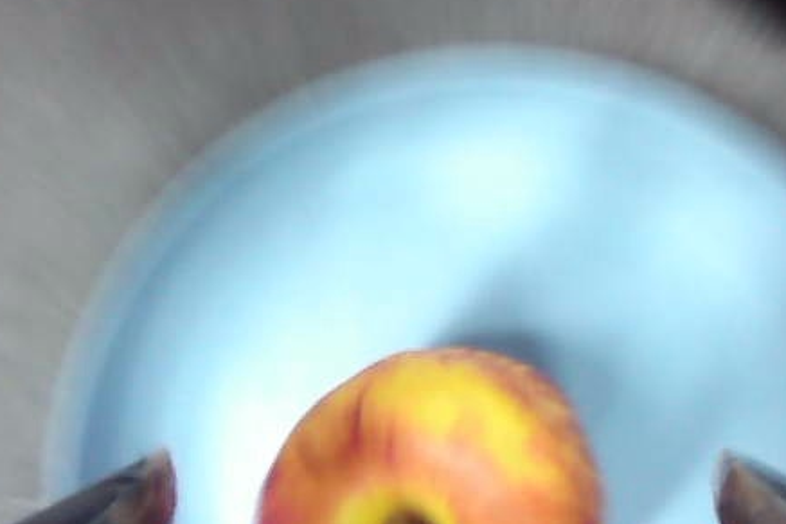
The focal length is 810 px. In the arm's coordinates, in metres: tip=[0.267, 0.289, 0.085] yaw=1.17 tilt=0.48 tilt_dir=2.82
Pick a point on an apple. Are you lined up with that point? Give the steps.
Apple: at (427, 517)
Going straight down, the gripper lands at: (448, 472)
Offset right in the picture ~ -0.004 m
Offset up in the picture ~ -0.008 m
Picture right, in the arm's axes = (cos(yaw), sin(yaw)) = (cos(1.17), sin(1.17)) = (0.390, 0.921)
Picture up, in the arm's axes = (-sin(yaw), cos(yaw)) = (-0.921, 0.390)
Move = offset right * picture right + offset up * picture up = -0.004 * (0.390, 0.921) + (-0.008) * (-0.921, 0.390) = (0.006, -0.007) m
Goal = tip + move = (0.267, 0.289) + (0.006, -0.007) = (0.273, 0.282) m
Length of the move = sqrt(0.006**2 + (-0.007)**2) = 0.009 m
Lined up (within 0.02 m)? 0.009 < 0.02, so yes
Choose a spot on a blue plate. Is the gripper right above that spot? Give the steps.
Blue plate: at (723, 301)
Going straight down, the gripper lands at: (448, 472)
Offset right in the picture ~ 0.066 m
Offset up in the picture ~ 0.038 m
Picture right, in the arm's axes = (cos(yaw), sin(yaw)) = (cos(1.17), sin(1.17)) = (0.390, 0.921)
Picture up, in the arm's axes = (-sin(yaw), cos(yaw)) = (-0.921, 0.390)
Move = offset right * picture right + offset up * picture up = 0.066 * (0.390, 0.921) + 0.038 * (-0.921, 0.390) = (-0.009, 0.076) m
Goal = tip + move = (0.267, 0.289) + (-0.009, 0.076) = (0.258, 0.365) m
Length of the move = sqrt((-0.009)**2 + 0.076**2) = 0.077 m
Lined up (within 0.02 m)? 0.077 >= 0.02, so no
